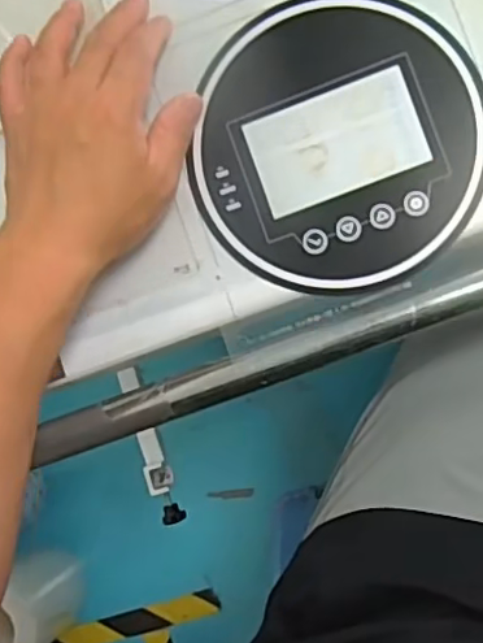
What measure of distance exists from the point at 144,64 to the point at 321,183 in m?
0.114

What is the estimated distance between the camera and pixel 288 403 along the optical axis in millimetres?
1087

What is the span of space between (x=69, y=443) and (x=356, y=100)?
0.842 feet

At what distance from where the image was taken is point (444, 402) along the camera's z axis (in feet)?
1.612

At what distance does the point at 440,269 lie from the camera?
40.9 cm

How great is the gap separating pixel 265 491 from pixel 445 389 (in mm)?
648

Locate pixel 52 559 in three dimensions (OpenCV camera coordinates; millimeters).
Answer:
(-287, 365, 1159)

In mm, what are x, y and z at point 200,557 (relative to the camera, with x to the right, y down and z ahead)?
(-60, 357, 1126)

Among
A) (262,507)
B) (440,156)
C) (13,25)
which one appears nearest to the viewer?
(440,156)

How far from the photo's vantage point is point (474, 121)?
0.408 metres

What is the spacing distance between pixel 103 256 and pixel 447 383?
24.5cm

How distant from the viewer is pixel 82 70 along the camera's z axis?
409 millimetres

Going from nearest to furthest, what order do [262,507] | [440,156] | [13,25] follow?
[440,156]
[13,25]
[262,507]

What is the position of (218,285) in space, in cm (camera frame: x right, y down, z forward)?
(-1.2, -2.0, 42.9)

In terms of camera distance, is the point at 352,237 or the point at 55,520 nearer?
the point at 352,237

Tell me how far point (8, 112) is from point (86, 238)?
0.093 metres

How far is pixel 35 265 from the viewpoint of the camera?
1.236ft

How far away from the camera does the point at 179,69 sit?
44.0cm

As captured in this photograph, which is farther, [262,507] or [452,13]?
[262,507]

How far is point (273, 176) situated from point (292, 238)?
0.037 meters

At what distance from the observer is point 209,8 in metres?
0.439

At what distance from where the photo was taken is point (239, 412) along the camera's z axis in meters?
1.104
